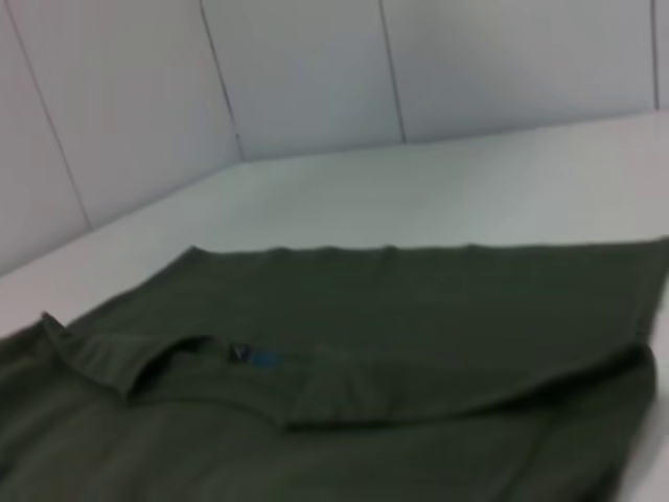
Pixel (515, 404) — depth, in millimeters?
350 millimeters
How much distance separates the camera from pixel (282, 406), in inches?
16.0 inches
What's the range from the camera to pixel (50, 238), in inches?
39.2 inches
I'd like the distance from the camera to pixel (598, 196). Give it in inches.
25.5 inches
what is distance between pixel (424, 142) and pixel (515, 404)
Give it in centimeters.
77.6 centimeters
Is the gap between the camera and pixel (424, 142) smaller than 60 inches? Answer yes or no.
yes
